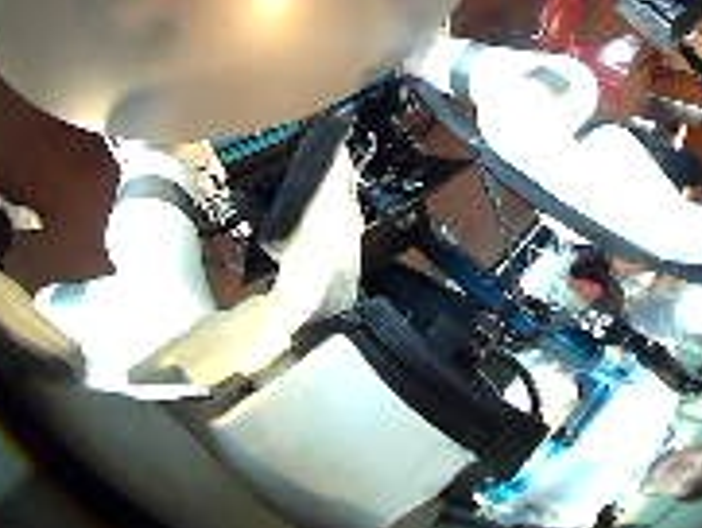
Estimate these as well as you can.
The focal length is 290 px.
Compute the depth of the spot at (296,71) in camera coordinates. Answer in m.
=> Roughly 0.307 m.
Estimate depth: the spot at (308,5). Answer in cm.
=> Roughly 25.0 cm.
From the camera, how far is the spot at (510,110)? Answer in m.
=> Roughly 0.229 m.
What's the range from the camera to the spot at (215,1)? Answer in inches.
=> Roughly 8.6 in.
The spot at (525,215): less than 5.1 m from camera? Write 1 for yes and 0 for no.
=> 1
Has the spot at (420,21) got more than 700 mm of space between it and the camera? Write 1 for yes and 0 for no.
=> 0
